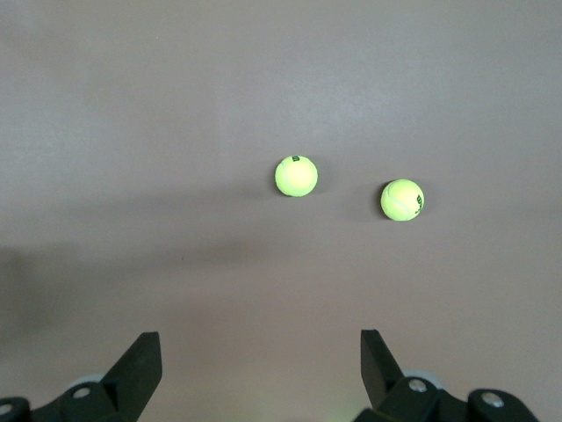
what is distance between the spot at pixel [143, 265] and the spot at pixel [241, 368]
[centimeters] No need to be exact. 27 cm
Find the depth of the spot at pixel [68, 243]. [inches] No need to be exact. 24 in
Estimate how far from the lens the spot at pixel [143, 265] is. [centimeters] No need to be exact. 61 cm
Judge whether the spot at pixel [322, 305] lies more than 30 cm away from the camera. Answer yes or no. yes
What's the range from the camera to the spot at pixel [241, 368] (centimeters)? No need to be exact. 66 cm
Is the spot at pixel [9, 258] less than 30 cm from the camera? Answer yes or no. no
